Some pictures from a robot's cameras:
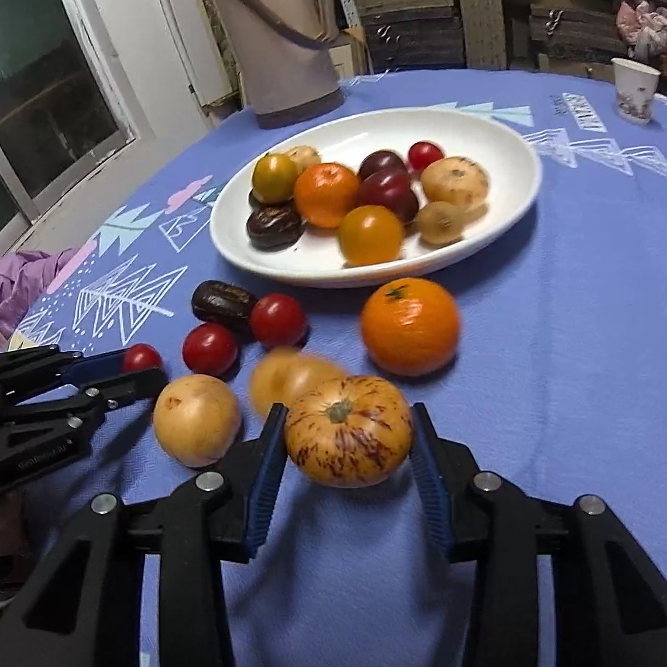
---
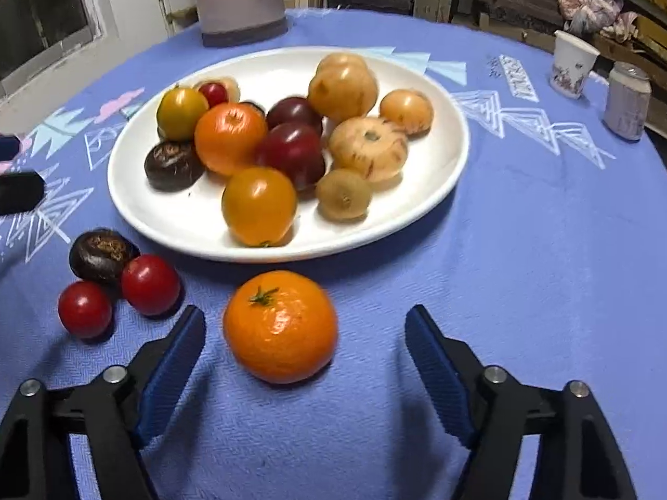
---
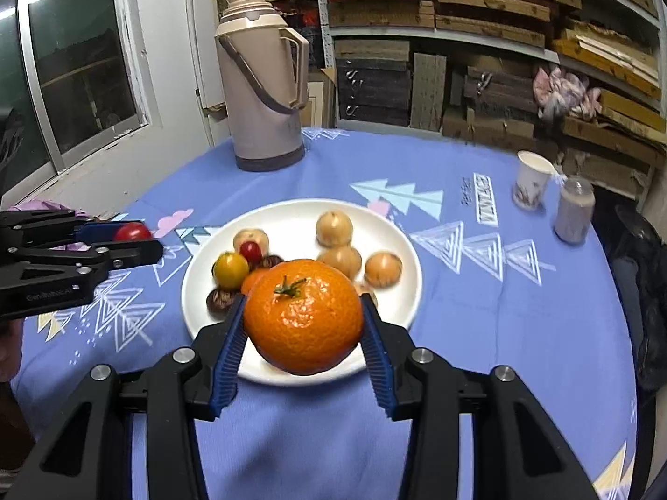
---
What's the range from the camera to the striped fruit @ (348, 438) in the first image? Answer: About 0.099 metres.
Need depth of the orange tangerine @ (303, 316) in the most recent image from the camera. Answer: About 0.090 metres.
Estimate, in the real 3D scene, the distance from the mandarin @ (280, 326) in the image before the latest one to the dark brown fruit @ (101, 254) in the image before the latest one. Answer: About 0.108 metres.
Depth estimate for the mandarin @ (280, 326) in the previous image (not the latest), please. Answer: About 0.108 metres.
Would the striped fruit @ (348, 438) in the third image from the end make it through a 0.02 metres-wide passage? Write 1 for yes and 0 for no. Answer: 0
